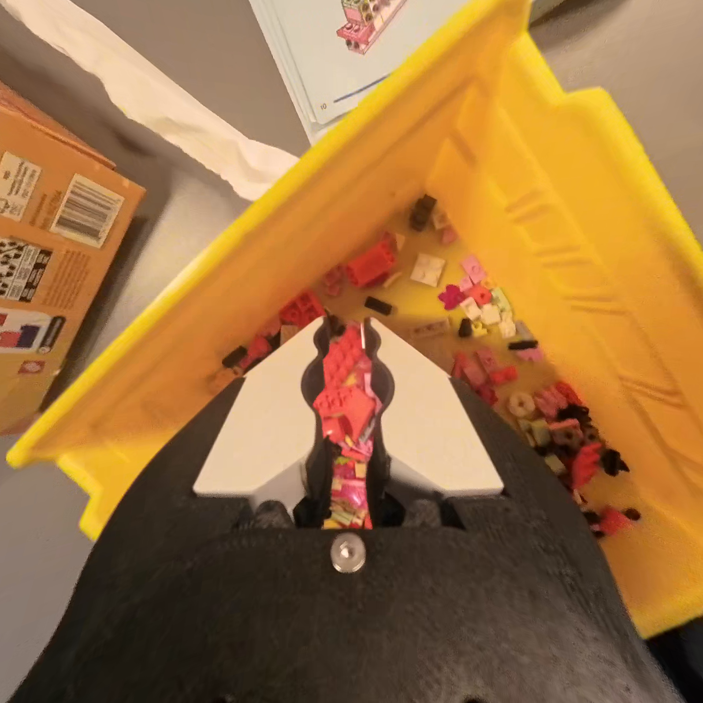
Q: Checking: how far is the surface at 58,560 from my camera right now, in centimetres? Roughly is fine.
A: Estimated at 25 cm.
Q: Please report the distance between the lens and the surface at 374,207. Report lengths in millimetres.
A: It's about 141 mm away.
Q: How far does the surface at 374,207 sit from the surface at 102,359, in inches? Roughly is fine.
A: Close to 5 in.
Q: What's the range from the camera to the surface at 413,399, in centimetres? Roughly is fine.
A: It's roughly 9 cm from the lens.
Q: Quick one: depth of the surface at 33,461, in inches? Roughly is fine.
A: Close to 4 in.
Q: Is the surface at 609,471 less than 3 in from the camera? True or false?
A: false
